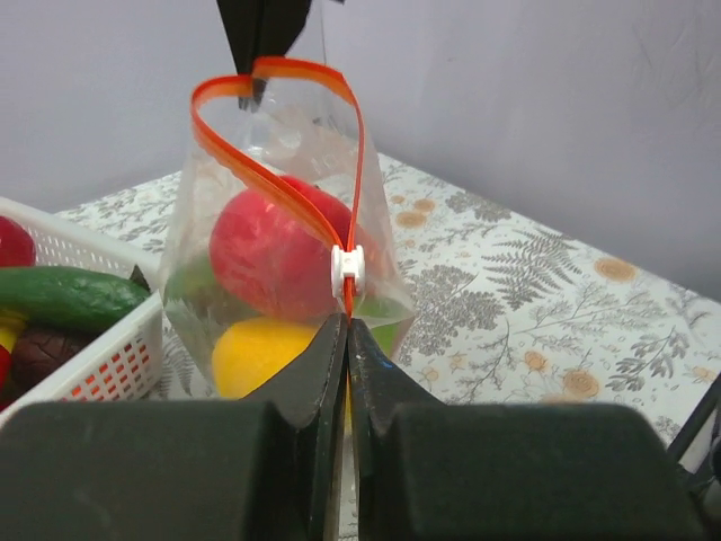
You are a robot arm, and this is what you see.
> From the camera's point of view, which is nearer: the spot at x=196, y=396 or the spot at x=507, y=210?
the spot at x=196, y=396
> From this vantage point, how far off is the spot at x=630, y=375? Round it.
around 37cm
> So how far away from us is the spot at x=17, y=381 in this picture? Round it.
around 33cm
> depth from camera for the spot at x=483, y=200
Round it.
around 60cm
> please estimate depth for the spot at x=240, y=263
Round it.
around 20cm
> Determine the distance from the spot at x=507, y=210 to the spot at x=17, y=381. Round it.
around 55cm
